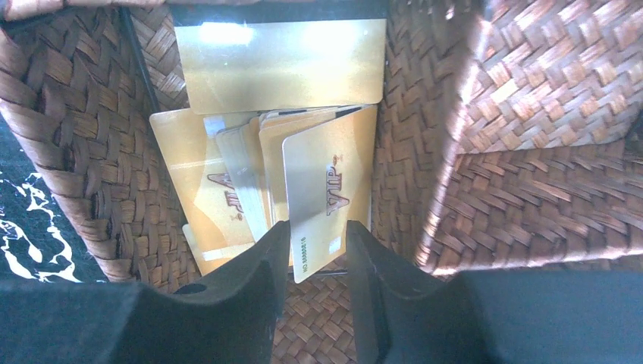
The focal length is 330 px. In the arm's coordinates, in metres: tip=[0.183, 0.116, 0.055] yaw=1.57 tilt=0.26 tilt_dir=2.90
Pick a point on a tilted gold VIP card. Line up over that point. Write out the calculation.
Tilted gold VIP card: pixel (330, 189)
Spot straight below the gripper: (303, 206)
Offset right in the picture ≈ 0.014 m
Offset up in the picture ≈ 0.002 m
Picture right, in the arm's axes = (cos(yaw), sin(yaw)) = (cos(1.57), sin(1.57)) = (0.001, 1.000)
Picture up, in the arm's axes = (-sin(yaw), cos(yaw)) = (-1.000, 0.001)
Move = offset right * picture right + offset up * picture up = 0.014 * (0.001, 1.000) + 0.002 * (-1.000, 0.001) = (-0.002, 0.014) m
Goal = tip + move = (0.183, 0.116) + (-0.002, 0.014) = (0.181, 0.130) m
Distance to move = sqrt((-0.002)^2 + 0.014^2) = 0.014 m
Lined up to begin with (within 0.02 m)? 0.014 < 0.02, so yes
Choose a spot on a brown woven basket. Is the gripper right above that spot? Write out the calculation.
Brown woven basket: pixel (76, 152)
Spot straight below the gripper: (303, 206)
Offset right in the picture ≈ -0.064 m
Offset up in the picture ≈ 0.055 m
Picture right, in the arm's axes = (cos(yaw), sin(yaw)) = (cos(1.57), sin(1.57)) = (0.001, 1.000)
Picture up, in the arm's axes = (-sin(yaw), cos(yaw)) = (-1.000, 0.001)
Move = offset right * picture right + offset up * picture up = -0.064 * (0.001, 1.000) + 0.055 * (-1.000, 0.001) = (-0.055, -0.064) m
Goal = tip + move = (0.183, 0.116) + (-0.055, -0.064) = (0.128, 0.052) m
Distance to move = sqrt((-0.055)^2 + (-0.064)^2) = 0.084 m
Lined up (within 0.02 m)? 0.084 >= 0.02, so no
